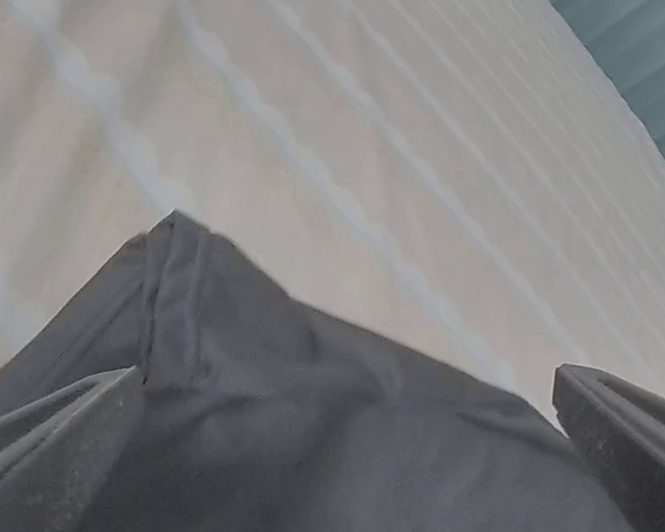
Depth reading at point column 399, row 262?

about 0.247 m

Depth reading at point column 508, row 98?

about 0.440 m

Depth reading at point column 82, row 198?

about 0.154 m

